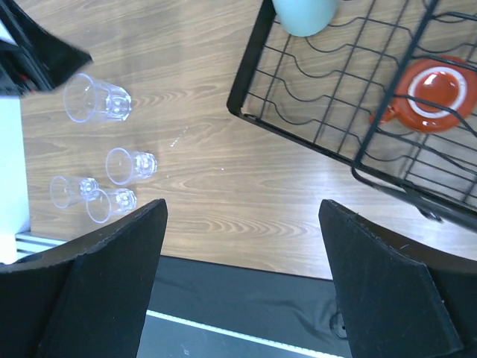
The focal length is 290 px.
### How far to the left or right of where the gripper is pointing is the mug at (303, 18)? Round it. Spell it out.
right by eight centimetres

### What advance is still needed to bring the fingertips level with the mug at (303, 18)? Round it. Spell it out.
thirty centimetres

